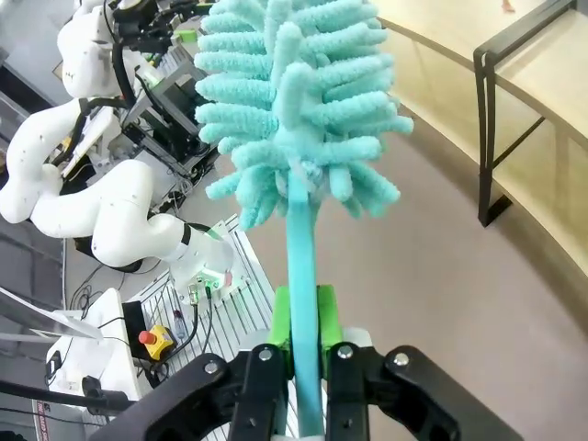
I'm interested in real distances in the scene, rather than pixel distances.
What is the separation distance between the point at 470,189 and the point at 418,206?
4.21 inches

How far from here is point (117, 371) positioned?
2.692ft

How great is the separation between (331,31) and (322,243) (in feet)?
1.875

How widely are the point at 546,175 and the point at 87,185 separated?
276.6 centimetres

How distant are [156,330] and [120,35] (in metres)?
0.773

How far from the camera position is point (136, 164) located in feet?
2.312

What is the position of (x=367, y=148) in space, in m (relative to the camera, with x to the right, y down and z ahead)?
(0.022, -0.023, 0.095)

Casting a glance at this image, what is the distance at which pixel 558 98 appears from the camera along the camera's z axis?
0.206 m

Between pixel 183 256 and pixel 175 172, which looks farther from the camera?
pixel 175 172

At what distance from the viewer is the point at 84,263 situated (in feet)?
9.170

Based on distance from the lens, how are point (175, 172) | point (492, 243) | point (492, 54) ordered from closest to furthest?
point (492, 54), point (492, 243), point (175, 172)

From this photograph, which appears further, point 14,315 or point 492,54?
point 14,315

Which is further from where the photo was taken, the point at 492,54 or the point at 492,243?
the point at 492,243

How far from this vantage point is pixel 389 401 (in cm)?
9.0

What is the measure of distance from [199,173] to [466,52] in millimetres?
2344

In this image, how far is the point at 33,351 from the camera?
2.095 m

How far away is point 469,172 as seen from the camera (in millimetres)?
571

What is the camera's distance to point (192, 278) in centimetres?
85.4

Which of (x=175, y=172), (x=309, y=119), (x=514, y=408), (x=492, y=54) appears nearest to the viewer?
(x=309, y=119)

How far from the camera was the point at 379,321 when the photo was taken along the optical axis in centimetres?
54.1

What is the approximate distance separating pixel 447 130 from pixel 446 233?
19.0cm

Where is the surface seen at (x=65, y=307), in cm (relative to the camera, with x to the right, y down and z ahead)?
(-227.1, 80.3, 271.2)

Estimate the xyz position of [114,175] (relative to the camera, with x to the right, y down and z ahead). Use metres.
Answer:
(-0.411, -0.119, 0.684)
